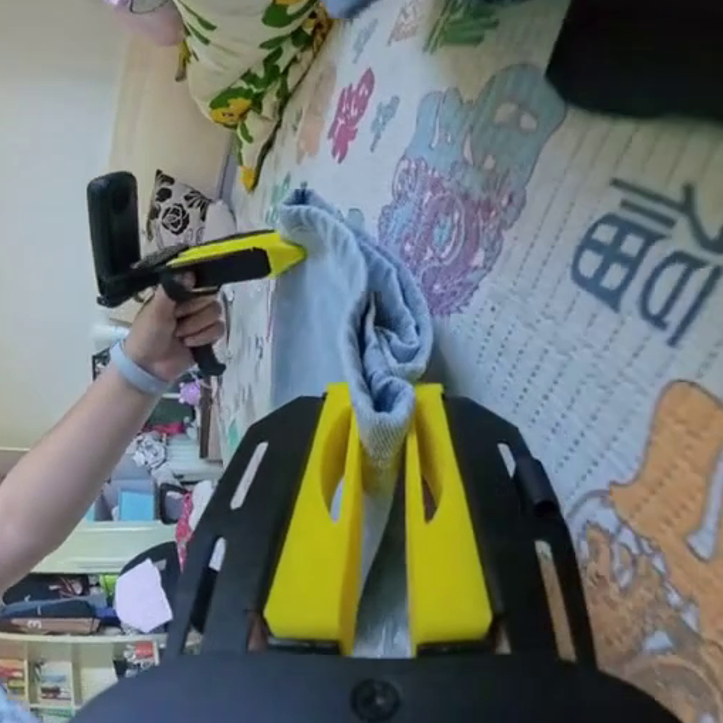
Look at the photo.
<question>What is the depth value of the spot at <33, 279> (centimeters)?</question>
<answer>About 182.0 centimeters</answer>
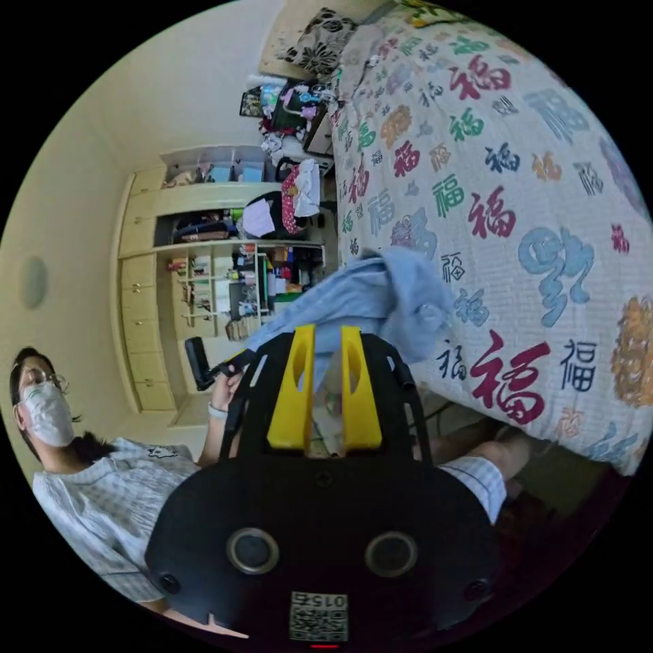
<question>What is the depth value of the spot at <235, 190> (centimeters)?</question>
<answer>About 193.9 centimeters</answer>
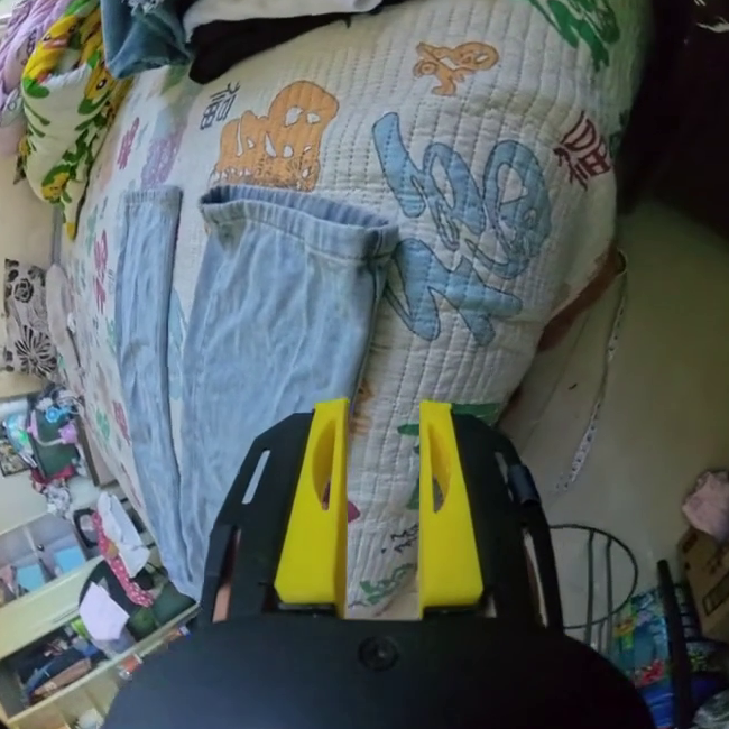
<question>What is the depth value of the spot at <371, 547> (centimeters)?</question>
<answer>About 32.3 centimeters</answer>
